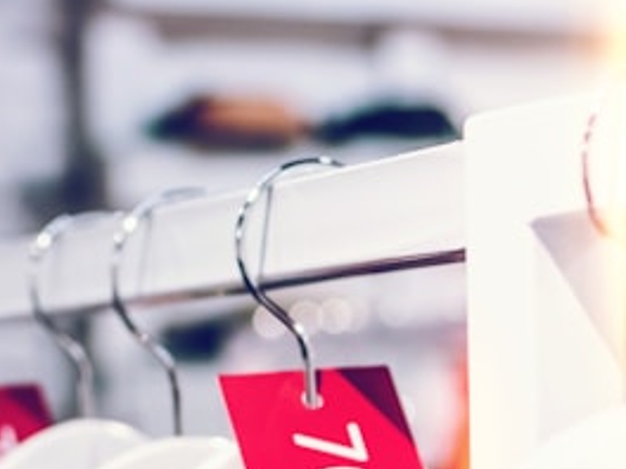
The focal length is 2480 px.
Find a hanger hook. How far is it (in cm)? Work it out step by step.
Location: (254, 280)
Opposite edges: (266, 174), (311, 408)
Size in the image = √((311 - 266)² + (408 - 174)²) = 238 px
Actual size ≈ 8.5 cm
Depth = focal length × actual size / size in the image = 2480 × 8.5 / 238 = 88.6 cm
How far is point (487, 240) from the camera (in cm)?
78.9
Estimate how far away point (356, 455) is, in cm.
88.8
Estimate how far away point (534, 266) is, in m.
0.782
